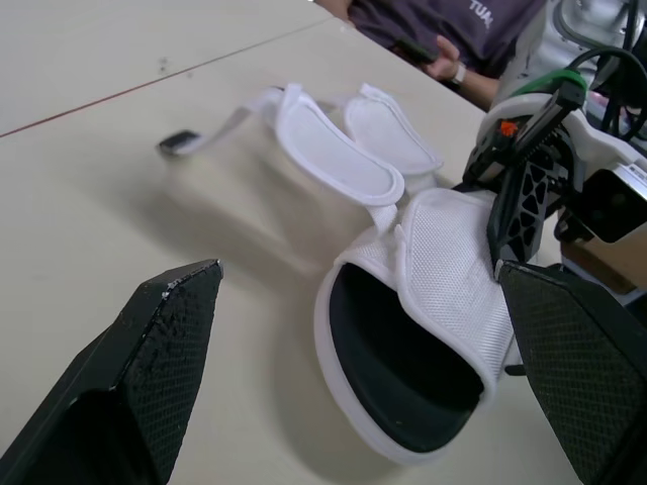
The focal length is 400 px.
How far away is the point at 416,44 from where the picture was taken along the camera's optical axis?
954 millimetres

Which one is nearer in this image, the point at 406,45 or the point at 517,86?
the point at 517,86

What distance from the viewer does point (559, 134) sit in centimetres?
22.7

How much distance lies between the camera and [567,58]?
0.922ft

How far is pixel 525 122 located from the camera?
8.97 inches

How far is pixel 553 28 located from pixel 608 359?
0.313m

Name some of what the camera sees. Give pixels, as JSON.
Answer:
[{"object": "white mesh-cloth sandal", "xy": [455, 269]}]

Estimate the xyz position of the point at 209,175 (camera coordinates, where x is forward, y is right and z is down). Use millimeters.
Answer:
(278, -80, -48)

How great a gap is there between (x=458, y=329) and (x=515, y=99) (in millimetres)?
157

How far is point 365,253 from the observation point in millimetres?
194

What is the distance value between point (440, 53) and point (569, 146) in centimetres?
85.9

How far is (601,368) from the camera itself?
6.4cm

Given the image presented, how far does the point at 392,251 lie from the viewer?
193mm

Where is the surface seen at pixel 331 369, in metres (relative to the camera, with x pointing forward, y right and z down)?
(0.180, 0.003, 0.057)

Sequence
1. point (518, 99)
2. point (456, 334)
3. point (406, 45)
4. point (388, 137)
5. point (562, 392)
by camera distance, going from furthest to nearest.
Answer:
point (406, 45), point (388, 137), point (518, 99), point (456, 334), point (562, 392)

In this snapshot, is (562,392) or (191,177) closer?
(562,392)

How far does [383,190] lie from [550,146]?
0.334 ft

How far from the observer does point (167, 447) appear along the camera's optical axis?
2.67 inches
